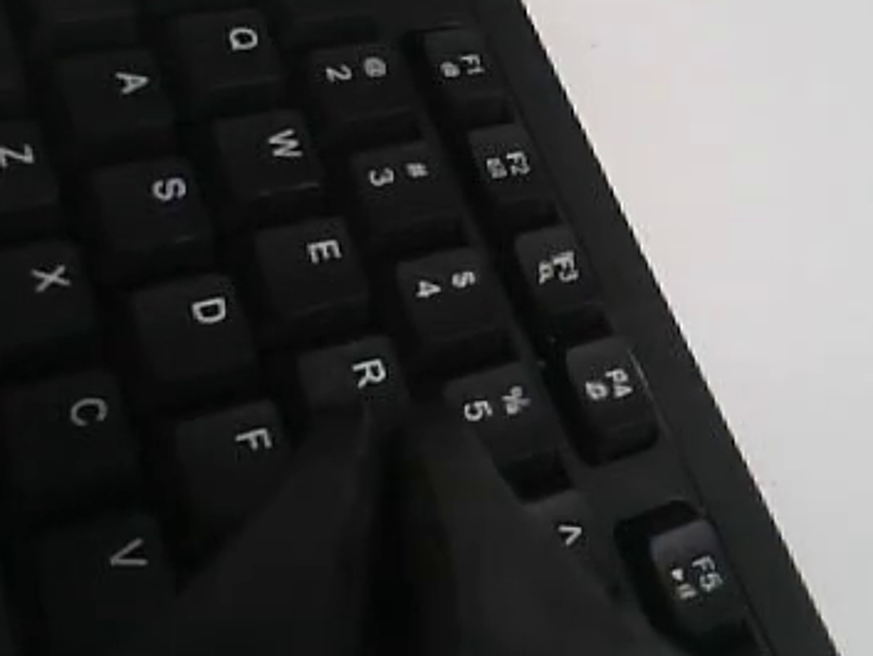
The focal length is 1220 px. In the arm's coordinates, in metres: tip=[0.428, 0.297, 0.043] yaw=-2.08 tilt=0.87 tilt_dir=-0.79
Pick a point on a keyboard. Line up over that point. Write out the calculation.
Keyboard: at (18, 181)
Spot straight below the gripper: (240, 635)
Error right in the picture: about -0.039 m
Error up in the picture: about 0.054 m
Picture right, in the arm's axes = (cos(yaw), sin(yaw)) = (cos(-2.08), sin(-2.08)) = (-0.487, -0.873)
Picture up, in the arm's axes = (-sin(yaw), cos(yaw)) = (0.873, -0.487)
Move = error right * picture right + error up * picture up = -0.039 * (-0.487, -0.873) + 0.054 * (0.873, -0.487) = (0.066, 0.008) m
Target = tip + move = (0.428, 0.297) + (0.066, 0.008) = (0.494, 0.305) m
Length of the move = sqrt(0.066^2 + 0.008^2) = 0.066 m
Lined up before the move (within 0.02 m)? 0.066 >= 0.02, so no
